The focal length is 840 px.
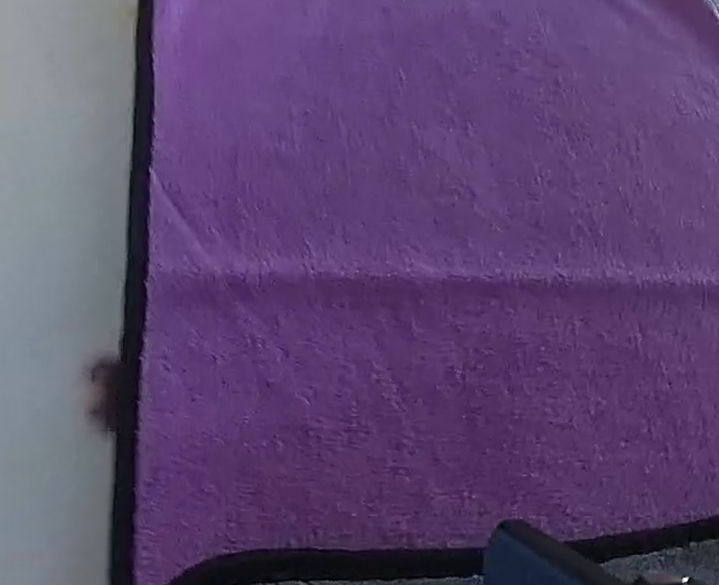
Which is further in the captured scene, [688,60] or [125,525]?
[688,60]

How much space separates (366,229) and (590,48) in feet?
0.499

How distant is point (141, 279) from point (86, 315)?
0.021 m

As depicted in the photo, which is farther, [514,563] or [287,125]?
[287,125]

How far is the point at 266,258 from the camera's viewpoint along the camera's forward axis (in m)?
0.267

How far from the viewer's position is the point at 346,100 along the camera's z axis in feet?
1.006

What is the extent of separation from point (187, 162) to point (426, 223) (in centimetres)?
8.4

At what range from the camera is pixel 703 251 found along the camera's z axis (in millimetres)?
308

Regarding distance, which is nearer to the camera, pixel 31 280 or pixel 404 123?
pixel 31 280

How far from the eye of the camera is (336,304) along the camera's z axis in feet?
0.865

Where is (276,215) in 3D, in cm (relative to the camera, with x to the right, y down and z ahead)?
(-2.7, -2.6, 27.6)

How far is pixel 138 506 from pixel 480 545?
99 millimetres

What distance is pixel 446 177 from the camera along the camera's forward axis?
29.8 cm

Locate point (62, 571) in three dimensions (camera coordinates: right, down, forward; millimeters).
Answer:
(-80, 77, 211)

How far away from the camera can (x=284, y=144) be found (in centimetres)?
29.1

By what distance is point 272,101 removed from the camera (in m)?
0.300

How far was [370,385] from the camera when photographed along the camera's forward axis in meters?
0.252

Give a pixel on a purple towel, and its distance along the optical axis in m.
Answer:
[481, 234], 0.288 m
